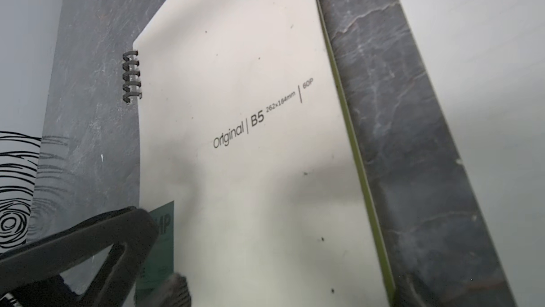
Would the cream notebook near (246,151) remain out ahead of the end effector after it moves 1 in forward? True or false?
true
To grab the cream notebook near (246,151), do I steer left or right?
left
